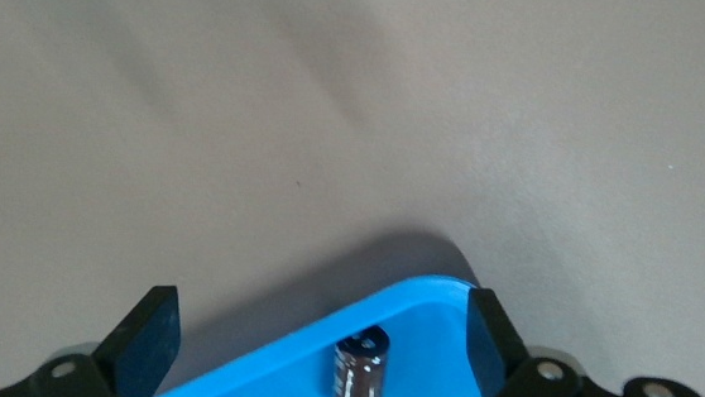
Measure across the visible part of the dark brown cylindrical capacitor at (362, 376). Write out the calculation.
Actual size ≈ 2.6 cm
Edges: (334, 375), (384, 378)
Size in the image = √((384 − 334)² + (378 − 375)²) = 50 px
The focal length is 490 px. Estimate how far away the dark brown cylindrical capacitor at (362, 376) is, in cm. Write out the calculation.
Distance from the camera = focal length × actual size / size in the image = 490 × 2.6 / 50 = 25.5 cm
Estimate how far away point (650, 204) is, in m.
0.261
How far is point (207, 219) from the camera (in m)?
0.270
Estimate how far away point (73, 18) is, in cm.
24.4
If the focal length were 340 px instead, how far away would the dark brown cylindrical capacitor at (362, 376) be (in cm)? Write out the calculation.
Distance from the camera = focal length × actual size / size in the image = 340 × 2.6 / 50 = 17.7 cm
